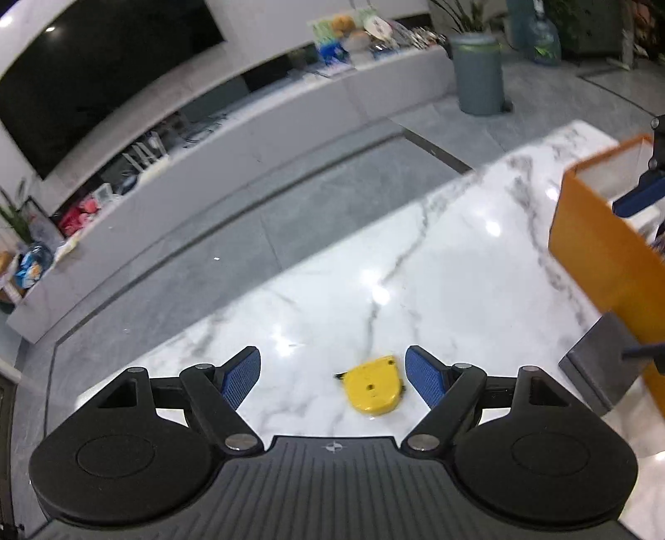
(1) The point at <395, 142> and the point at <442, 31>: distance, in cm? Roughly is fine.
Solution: Around 91 centimeters, point to point.
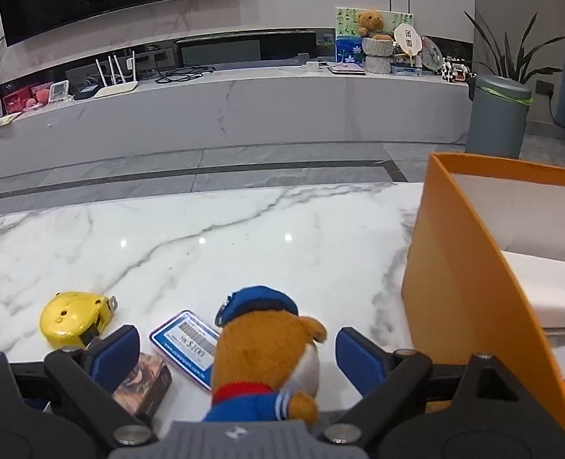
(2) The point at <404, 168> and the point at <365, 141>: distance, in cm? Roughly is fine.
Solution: Around 27 centimeters, point to point.
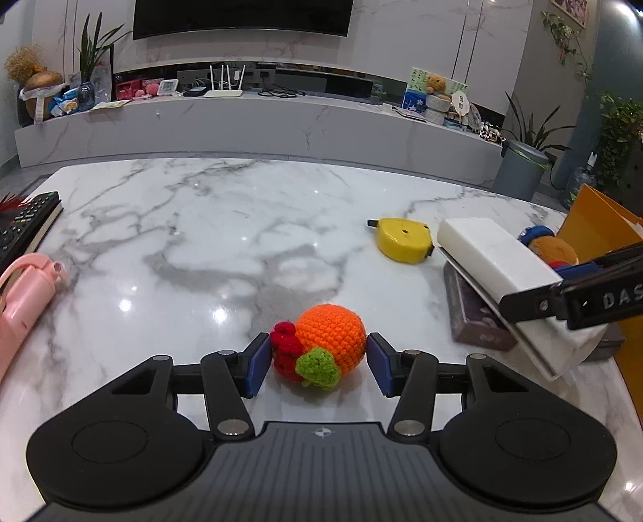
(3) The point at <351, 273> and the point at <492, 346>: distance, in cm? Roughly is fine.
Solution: Around 13 centimeters, point to point.
